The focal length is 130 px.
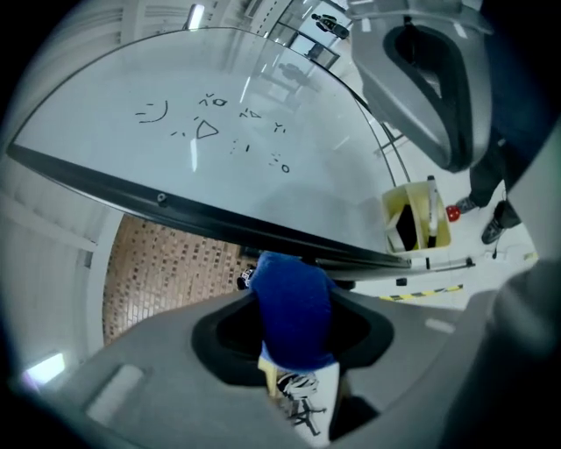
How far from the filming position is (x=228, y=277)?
4.229ft

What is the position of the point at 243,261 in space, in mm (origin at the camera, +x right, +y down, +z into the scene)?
(-477, 437, 1419)

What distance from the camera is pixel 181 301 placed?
38.50 inches

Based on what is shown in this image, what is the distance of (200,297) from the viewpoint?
42.69 inches

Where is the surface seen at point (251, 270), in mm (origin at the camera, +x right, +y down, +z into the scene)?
(-343, 473, 1249)

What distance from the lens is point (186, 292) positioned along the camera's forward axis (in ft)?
3.396

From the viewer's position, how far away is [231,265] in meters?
1.352

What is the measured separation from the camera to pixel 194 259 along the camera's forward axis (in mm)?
1185

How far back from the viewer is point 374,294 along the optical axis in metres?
0.913

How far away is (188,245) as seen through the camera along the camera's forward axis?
1200 millimetres

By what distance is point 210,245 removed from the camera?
1317mm

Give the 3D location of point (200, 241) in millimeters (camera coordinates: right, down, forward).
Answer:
(-921, 201, 1277)

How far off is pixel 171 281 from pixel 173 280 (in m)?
0.026
